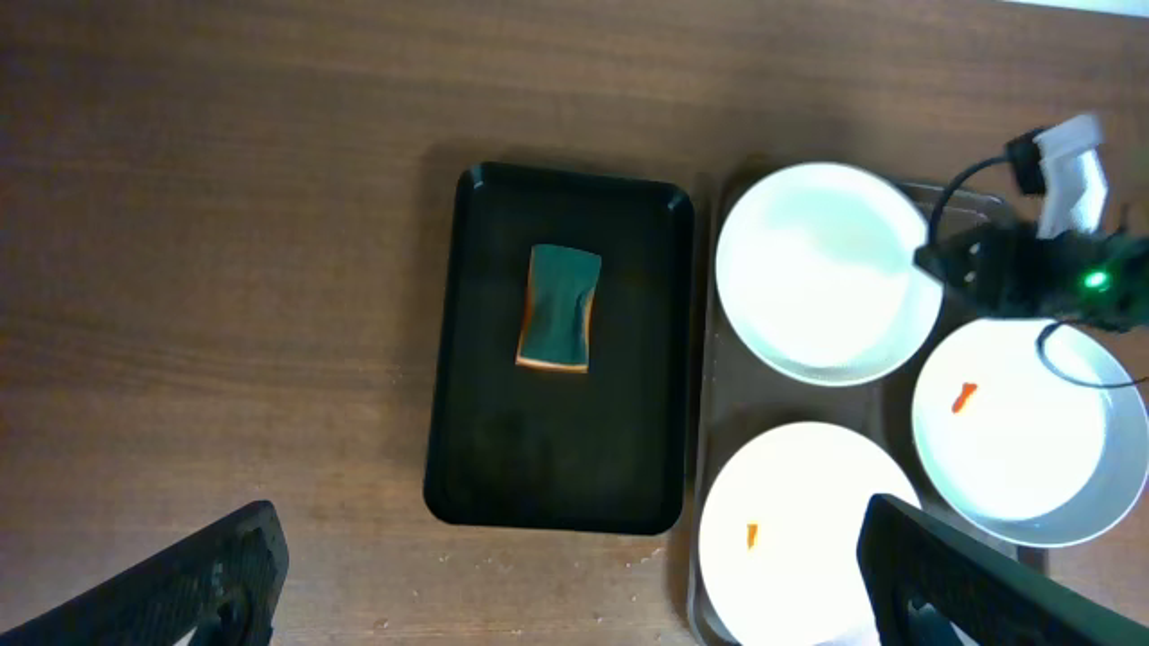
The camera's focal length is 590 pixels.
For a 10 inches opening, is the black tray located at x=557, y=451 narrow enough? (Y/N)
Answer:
Y.
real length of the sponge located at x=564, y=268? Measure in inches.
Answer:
3.7 inches.
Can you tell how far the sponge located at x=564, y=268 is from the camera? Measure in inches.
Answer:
18.0 inches.
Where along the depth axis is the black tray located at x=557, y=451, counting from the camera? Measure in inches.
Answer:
18.1 inches.
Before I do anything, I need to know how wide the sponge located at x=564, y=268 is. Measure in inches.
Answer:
2.0 inches.
